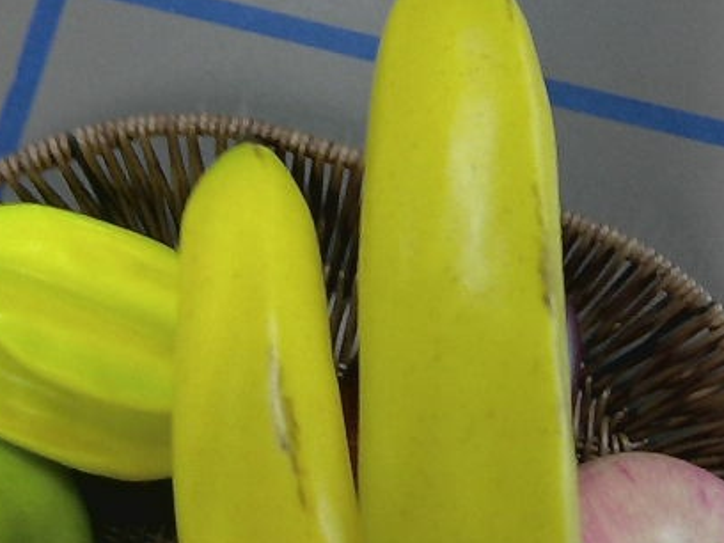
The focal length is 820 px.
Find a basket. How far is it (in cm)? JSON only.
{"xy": [673, 380], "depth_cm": 26.6}
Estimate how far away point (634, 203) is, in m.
0.31
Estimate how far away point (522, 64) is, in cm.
14.0
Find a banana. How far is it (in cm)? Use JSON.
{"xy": [467, 460], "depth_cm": 11.4}
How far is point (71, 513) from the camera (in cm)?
22.7
